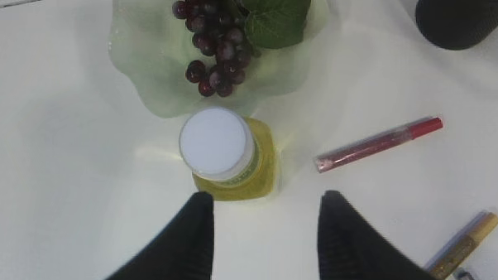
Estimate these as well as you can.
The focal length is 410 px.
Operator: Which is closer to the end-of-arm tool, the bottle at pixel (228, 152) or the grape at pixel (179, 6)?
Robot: The bottle.
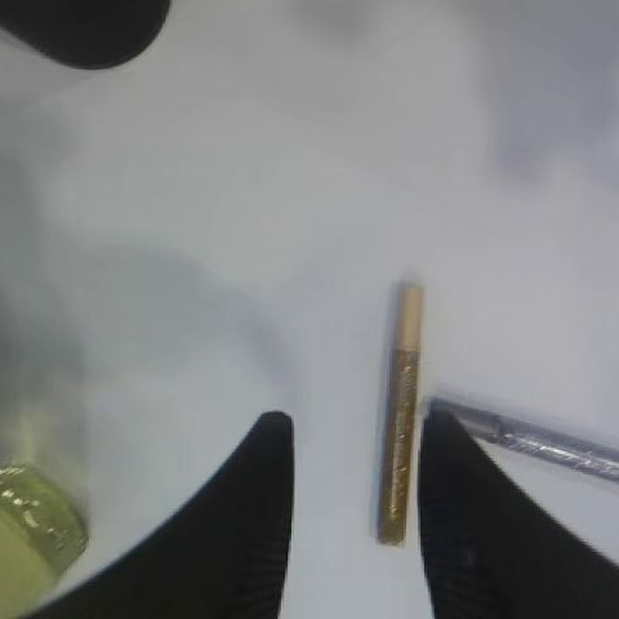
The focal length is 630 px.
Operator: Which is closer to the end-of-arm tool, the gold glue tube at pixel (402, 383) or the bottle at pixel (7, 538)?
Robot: The gold glue tube.
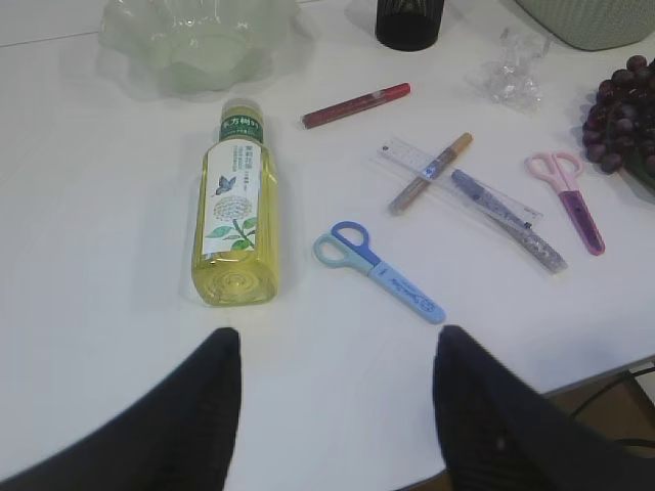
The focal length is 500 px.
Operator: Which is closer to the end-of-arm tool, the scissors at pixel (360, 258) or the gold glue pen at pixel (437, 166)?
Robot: The scissors.
